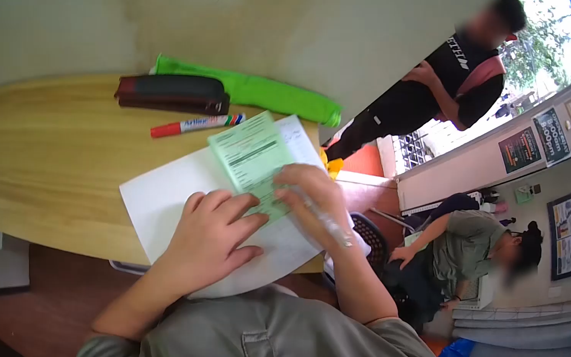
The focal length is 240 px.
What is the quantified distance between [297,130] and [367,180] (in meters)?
1.50

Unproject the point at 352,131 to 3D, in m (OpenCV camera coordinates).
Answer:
(0.370, -0.262, 1.252)

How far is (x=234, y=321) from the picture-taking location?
0.707 feet

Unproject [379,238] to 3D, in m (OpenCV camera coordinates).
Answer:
(0.510, 0.313, 1.162)

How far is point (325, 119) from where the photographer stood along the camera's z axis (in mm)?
408

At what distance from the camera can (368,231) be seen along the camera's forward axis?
1.16 metres

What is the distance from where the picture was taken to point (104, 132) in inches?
10.15

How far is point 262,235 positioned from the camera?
30.5 cm

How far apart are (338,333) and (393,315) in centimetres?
17.1

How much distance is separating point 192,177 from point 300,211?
148 mm

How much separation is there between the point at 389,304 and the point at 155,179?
391mm

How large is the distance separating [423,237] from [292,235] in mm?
1065

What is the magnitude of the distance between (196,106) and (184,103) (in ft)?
0.06

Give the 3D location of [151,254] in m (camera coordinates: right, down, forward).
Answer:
(-0.169, 0.096, 0.253)

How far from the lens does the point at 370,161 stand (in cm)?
194.4

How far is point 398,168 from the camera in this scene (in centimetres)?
190.4

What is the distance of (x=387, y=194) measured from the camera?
5.822 ft

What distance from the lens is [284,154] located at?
357 mm
